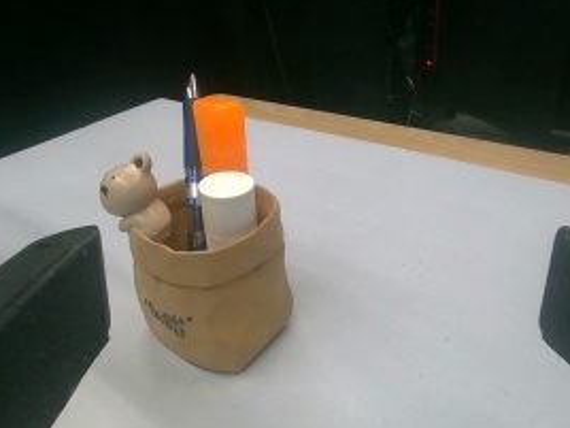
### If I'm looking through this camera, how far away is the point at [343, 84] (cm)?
158.4

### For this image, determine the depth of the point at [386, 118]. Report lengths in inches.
66.2

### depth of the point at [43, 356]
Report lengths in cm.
6.7

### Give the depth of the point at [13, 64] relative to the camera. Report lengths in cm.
97.8

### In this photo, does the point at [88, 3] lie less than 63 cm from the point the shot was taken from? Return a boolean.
false

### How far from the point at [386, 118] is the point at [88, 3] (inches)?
40.9

